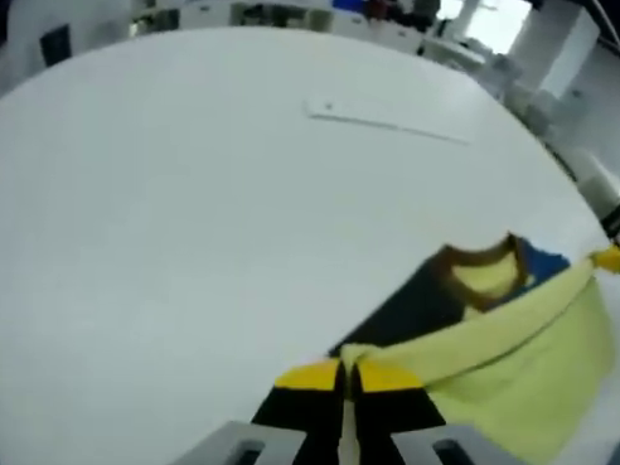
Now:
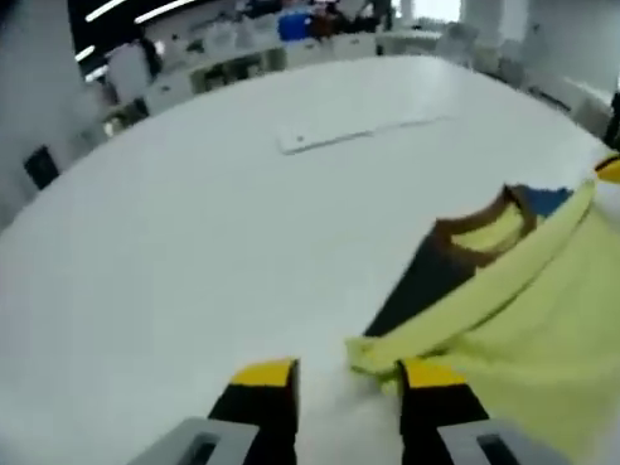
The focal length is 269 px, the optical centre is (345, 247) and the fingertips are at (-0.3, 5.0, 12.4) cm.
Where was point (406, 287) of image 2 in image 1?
[399, 302]
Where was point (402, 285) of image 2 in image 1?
[396, 297]
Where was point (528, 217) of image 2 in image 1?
[522, 272]
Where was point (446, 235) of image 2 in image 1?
[449, 262]
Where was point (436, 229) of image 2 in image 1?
[442, 254]
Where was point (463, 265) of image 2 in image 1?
[456, 298]
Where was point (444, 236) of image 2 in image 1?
[447, 262]
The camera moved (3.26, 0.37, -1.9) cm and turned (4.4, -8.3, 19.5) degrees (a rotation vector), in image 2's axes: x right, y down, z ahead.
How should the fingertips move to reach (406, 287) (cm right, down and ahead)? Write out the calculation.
In image 1: (399, 302)
Lens distortion: small
Without the rotation = (399, 302) rotated by (-4.4, 8.3, -19.5) degrees = (462, 297)
Parallax in x = 462 − 406 = 56 px
Pixels from centre = 462 − 345 = 117 px
Depth = (focal length × move right − pixels from centre × move ahead) / parallax = (269 × 3.26 − 117 × (-1.9)) / 56 = (876.94 − (-222.3)) / 56 = 1099.24 / 56 = 19.6 cm
Right of the camera ≈ 4.6 cm
Down from the camera ≈ 3.0 cm
From the fingertips = (right, down, depth) − fingertips = (4.6, 3.0, 19.6) − (-0.3, 5.0, 12.4) = (4.9, -2.0, 7.2) cm
Between the fingers? no
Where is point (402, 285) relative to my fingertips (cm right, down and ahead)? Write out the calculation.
In image 1: (396, 297)
Lens distortion: small
Without the rotation = (396, 297) rotated by (-4.4, 8.3, -19.5) degrees = (457, 293)
Parallax in x = 457 − 402 = 55 px
Pixels from centre = 457 − 345 = 112 px
Depth = (focal length × move right − pixels from centre × move ahead) / parallax = (269 × 3.26 − 112 × (-1.9)) / 55 = (876.94 − (-212.8)) / 55 = 1089.74 / 55 = 19.8 cm
Right of the camera = (x − centre x) × depth / focal length = (402 − 345) × 19.8 / 269 = 4.2 cm
Down from the camera = (y − centre y) × depth / focal length = (285 − 247) × 19.8 / 269 = 2.8 cm
From the fingertips = (right, down, depth) − fingertips = (4.2, 2.8, 19.8) − (-0.3, 5.0, 12.4) = (4.5, -2.2, 7.4) cm
Between the fingers? no
